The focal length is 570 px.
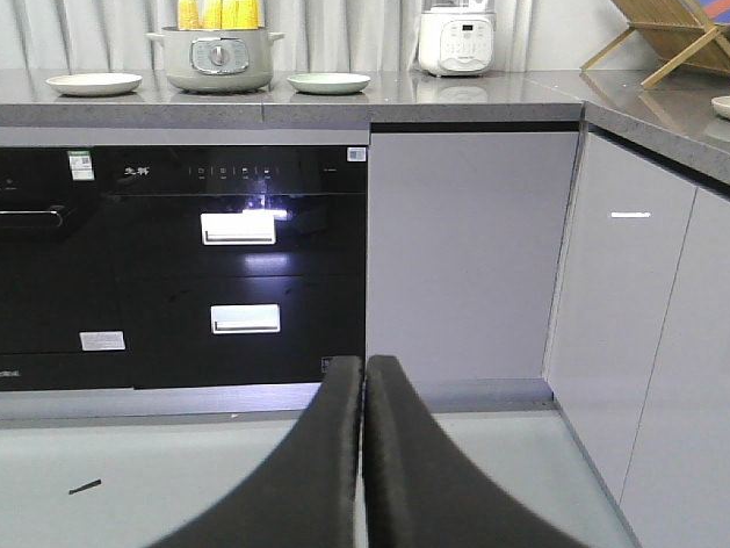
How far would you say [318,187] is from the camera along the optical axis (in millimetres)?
1278

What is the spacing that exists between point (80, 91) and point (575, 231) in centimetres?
112.1

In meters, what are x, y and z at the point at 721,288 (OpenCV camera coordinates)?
(0.501, 0.020, 0.816)

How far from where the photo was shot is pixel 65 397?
148.7 cm

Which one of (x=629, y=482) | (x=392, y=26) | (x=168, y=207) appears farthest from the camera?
(x=392, y=26)

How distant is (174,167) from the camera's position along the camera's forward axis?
1.240 m

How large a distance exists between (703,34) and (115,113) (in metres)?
1.327

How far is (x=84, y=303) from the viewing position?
1369 mm

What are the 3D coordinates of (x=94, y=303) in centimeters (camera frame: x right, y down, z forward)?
(-63.9, 7.0, 137.1)

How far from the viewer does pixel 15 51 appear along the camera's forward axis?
5.600 ft

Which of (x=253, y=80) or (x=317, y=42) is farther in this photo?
(x=317, y=42)

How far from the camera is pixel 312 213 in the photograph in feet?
4.277

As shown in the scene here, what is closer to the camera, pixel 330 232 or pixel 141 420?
pixel 330 232

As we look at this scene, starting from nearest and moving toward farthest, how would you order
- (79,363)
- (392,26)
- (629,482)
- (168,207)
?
(629,482)
(168,207)
(79,363)
(392,26)

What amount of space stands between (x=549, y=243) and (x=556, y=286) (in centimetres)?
11.7

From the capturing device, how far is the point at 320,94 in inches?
50.74

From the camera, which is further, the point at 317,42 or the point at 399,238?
the point at 317,42

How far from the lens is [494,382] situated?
154.8 centimetres

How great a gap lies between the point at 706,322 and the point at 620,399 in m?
0.371

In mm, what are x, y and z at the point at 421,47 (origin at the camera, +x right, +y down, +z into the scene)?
(156, -623, 1561)

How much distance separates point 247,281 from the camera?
1.371 metres

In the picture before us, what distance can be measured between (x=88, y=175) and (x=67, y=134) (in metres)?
0.093

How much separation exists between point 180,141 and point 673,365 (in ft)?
3.365
